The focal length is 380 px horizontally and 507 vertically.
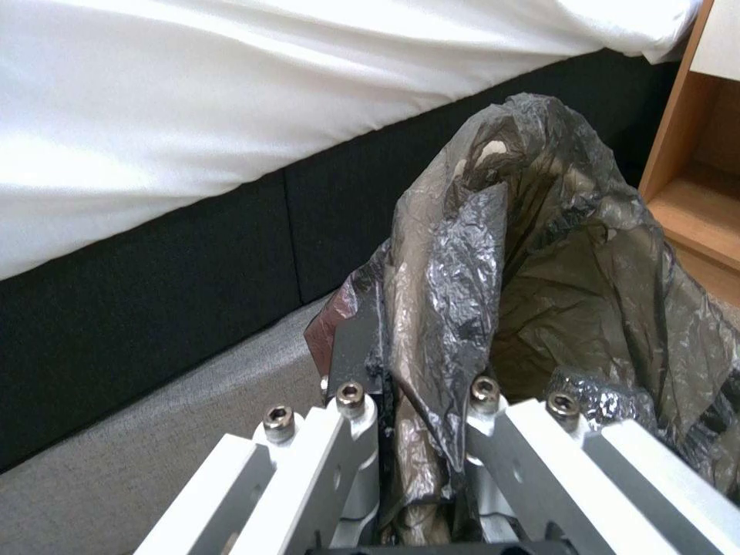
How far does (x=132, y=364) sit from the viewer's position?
0.39 m

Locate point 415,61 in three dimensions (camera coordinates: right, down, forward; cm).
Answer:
(4.7, -17.2, 39.0)

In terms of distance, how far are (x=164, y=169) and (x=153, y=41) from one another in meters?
0.07

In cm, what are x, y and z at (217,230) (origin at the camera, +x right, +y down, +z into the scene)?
(-15.3, -3.9, 37.8)

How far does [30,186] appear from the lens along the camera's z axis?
266 mm

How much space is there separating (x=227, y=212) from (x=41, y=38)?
167 millimetres

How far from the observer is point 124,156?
29.5 cm

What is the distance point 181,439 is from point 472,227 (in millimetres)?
437

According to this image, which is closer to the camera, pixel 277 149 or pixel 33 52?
pixel 33 52

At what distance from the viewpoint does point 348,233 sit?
479 mm

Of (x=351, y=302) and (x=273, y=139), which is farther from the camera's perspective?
(x=273, y=139)

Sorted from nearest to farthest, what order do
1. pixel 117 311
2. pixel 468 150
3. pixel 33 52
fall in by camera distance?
pixel 468 150 < pixel 33 52 < pixel 117 311

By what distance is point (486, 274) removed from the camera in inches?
4.58

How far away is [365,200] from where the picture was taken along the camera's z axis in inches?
18.42

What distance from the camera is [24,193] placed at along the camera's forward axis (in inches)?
10.48

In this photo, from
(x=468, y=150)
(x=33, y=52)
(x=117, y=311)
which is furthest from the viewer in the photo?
(x=117, y=311)

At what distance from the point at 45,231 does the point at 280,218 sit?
0.657 ft

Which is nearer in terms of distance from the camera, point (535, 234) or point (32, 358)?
point (535, 234)

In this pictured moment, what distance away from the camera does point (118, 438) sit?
407 mm

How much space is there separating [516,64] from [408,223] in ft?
1.31

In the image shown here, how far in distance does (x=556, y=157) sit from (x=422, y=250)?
0.07 metres

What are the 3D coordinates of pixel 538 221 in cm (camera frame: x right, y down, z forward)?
(7.3, -2.0, 16.3)

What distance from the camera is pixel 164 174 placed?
1.038ft
